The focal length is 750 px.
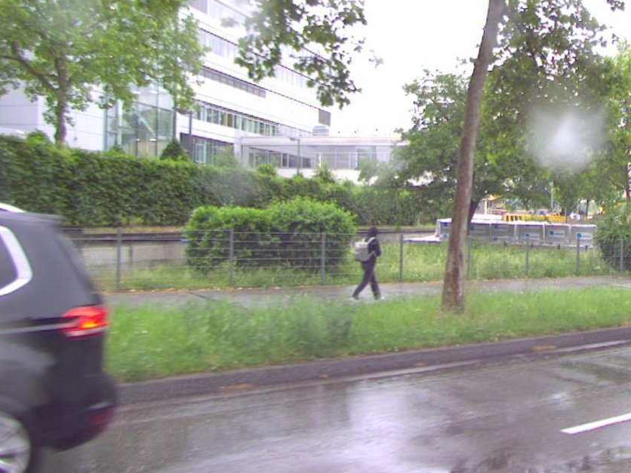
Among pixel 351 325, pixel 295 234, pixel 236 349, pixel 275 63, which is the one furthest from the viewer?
pixel 295 234

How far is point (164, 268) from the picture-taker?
19014 mm

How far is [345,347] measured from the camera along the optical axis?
8459 mm

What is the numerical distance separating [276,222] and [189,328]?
448 inches

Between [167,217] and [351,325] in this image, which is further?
[167,217]

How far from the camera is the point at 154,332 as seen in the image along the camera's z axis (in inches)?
341

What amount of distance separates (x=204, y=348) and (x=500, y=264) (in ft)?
54.4

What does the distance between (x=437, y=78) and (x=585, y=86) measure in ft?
57.0

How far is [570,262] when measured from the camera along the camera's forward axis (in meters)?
24.7

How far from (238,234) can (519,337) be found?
10.9 metres

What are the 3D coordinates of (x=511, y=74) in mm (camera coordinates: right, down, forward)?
(3514, -2816, 13077)

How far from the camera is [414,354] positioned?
868 centimetres

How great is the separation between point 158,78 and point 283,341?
1059 inches

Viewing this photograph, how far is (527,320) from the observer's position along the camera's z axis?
10.7 metres

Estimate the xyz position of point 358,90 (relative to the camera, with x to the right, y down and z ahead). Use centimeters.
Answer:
(81, -256, 1371)

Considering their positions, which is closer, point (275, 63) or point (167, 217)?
point (275, 63)

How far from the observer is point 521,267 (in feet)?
77.9

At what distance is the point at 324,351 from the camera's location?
8.31 m

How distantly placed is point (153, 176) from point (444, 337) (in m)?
14.5

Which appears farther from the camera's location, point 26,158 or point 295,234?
point 295,234

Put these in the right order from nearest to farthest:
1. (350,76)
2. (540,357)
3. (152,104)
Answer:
(540,357) < (350,76) < (152,104)

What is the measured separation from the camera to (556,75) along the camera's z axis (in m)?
12.9

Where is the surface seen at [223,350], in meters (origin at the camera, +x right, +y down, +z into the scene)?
(-0.91, 1.12, 7.96)
